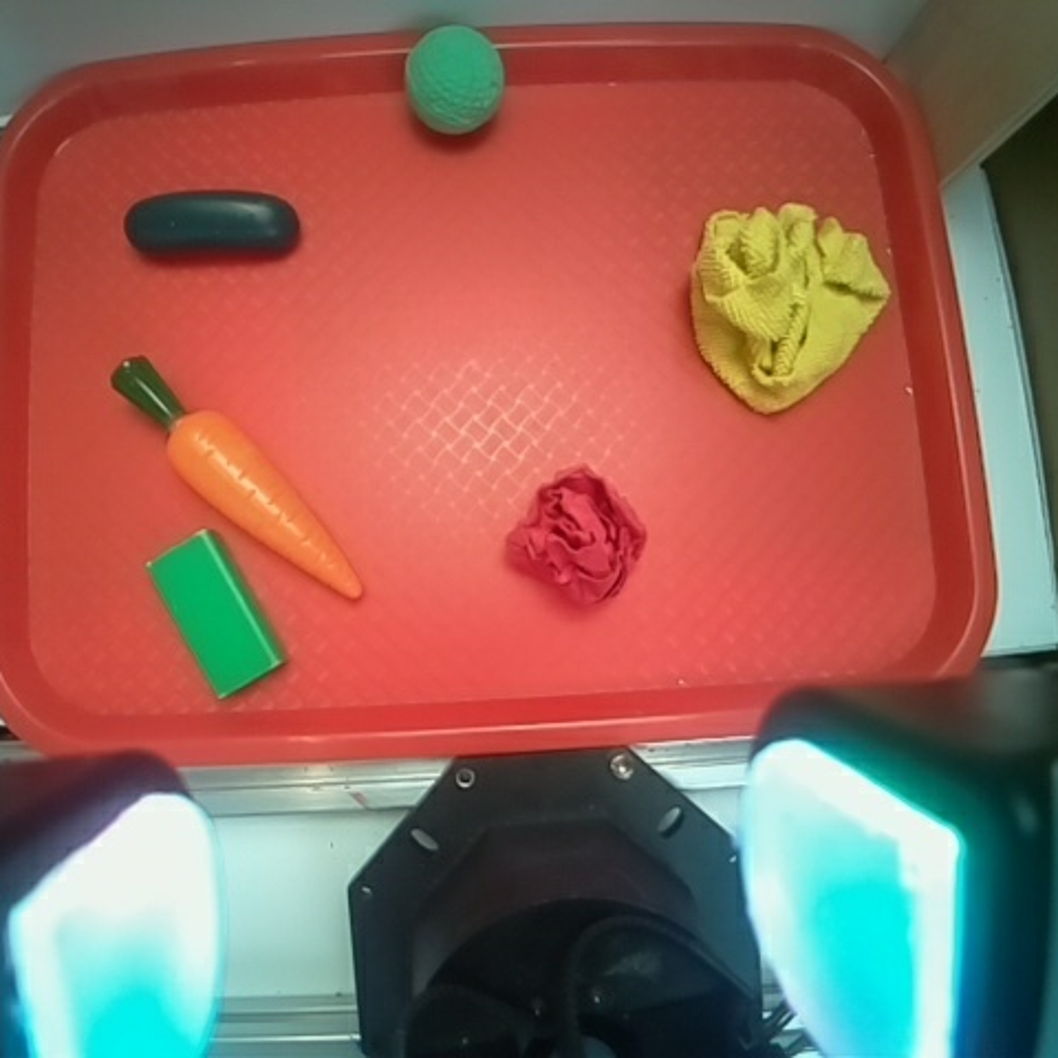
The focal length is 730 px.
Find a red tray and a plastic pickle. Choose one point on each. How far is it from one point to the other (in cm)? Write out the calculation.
Red tray: pixel (481, 373), depth ≈ 29.6 cm
Plastic pickle: pixel (210, 225), depth ≈ 28.5 cm
Gap in the image plane ≈ 12.3 cm
Depth gap = 29.6 − 28.5 = 1.1 cm
Straight-line distance = √(gap in the image plane² + depth gap²) = √(12.3² + 1.1²) = 12.3 cm
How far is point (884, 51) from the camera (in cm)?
30.3
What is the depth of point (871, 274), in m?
0.29
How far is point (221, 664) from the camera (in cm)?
28.1
